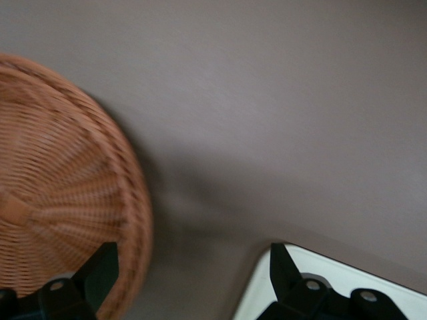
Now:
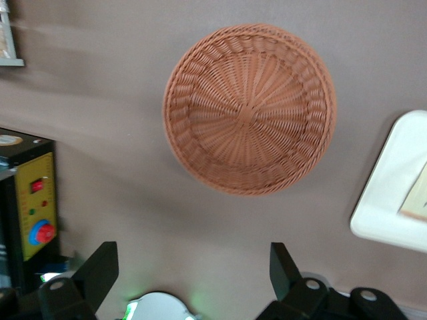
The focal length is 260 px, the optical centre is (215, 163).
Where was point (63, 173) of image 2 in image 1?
out of view
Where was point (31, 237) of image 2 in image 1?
out of view
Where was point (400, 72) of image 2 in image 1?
[269, 181]
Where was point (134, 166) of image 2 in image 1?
out of view
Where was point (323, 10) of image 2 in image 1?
[160, 68]
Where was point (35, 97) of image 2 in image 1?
out of view
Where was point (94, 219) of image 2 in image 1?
out of view
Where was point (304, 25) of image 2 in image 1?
[131, 83]
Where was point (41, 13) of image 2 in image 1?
out of view
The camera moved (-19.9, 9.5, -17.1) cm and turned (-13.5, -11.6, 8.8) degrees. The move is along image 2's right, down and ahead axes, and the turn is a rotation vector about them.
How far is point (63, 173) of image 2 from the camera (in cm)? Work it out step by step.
Same point in image 1: out of view, so can't triangulate
Depth by eye: about 60.2 cm
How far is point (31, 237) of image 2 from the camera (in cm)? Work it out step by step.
Same point in image 1: out of view, so can't triangulate
Depth by eye: about 56.0 cm
